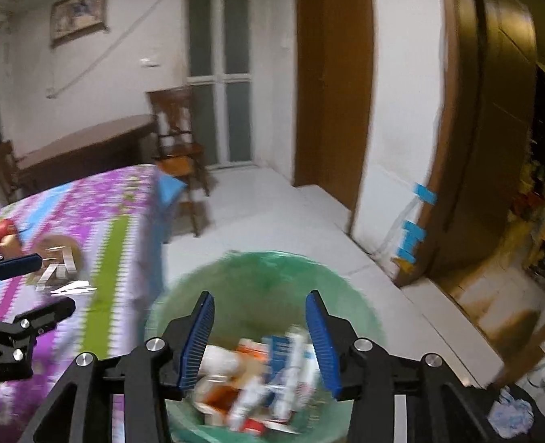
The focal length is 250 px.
[request] Estimate depth: the surface at column 421, row 315. [m] Answer in JSON.
[reply] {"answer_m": 1.02}
[request] The bin @ column 260, row 269: less than 0.5 m from camera? Answer in JSON.
[reply] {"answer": true}
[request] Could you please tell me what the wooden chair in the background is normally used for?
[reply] It is normally used for sitting on.
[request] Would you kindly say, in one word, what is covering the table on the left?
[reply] Tablecloth
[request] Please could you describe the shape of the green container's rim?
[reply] Round, like a circle.
[request] How far is the surface at column 246, row 67 from where the picture was taken? [m] Answer in JSON.
[reply] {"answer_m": 2.16}
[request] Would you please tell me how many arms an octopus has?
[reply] An octopus has eight arms.
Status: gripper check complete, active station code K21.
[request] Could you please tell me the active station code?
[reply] The active station code is K21.
